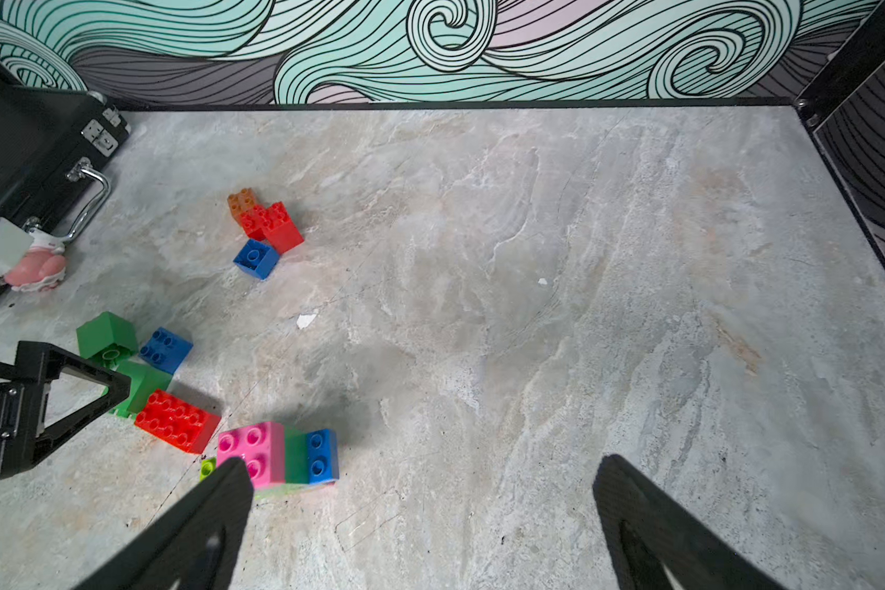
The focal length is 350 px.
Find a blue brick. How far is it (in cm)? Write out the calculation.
Position in the image: (167, 349)
Edges: (149, 339), (182, 361)
Apparent size = sqrt((182 - 149)^2 + (361 - 339)^2) = 40 px
Physical size: about 3.7 cm
Distance from the camera = focal length * physical size / apparent size = 350 * 3.7 / 40 = 32.4 cm
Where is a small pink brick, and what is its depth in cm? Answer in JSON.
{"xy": [254, 443], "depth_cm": 21.2}
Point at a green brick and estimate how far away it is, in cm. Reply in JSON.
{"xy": [149, 379], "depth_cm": 32.6}
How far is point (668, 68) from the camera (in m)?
0.47
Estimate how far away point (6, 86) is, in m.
0.51
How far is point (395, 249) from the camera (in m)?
0.40
